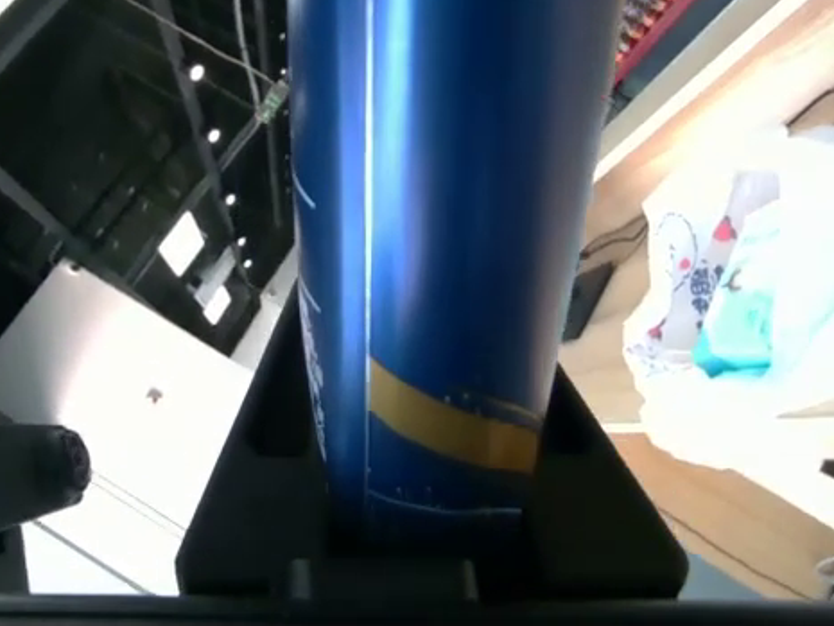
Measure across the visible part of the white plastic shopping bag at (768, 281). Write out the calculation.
Physical size: about 28.3 cm
Edge pixels: (742, 449), (792, 138)
Size in the image = sqrt((792 - 742)^2 + (449 - 138)^2) = 315 px
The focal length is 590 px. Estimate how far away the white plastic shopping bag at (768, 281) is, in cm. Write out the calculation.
Depth = focal length * physical size / size in the image = 590 * 28.3 / 315 = 53.0 cm
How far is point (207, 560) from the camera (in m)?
0.07
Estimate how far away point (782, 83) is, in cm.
80.6
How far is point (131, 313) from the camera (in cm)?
435.6
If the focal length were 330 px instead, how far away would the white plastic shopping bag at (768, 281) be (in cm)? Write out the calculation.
Depth = focal length * physical size / size in the image = 330 * 28.3 / 315 = 29.6 cm
